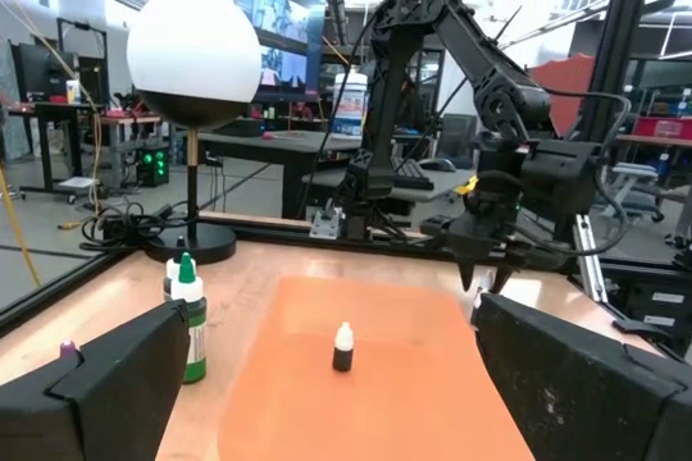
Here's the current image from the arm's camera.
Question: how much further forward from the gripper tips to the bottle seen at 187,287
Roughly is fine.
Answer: 223 mm in the pointing direction.

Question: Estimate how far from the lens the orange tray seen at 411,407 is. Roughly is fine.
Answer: Roughly 366 mm.

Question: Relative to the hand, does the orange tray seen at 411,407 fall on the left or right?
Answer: Looks like right.

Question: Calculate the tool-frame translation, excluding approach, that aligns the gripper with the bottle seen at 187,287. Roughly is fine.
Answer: The in-plane displacement from the gripper axis to the bottle seen at 187,287 amounts to 100 mm to the left and 109 mm down.

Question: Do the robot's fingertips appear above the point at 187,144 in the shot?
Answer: No.

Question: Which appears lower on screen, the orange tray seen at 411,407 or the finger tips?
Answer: The orange tray seen at 411,407 is lower in the shot.

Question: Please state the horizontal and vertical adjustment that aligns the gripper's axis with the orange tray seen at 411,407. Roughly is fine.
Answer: The gripper should go 96 mm to the right and 214 mm down.

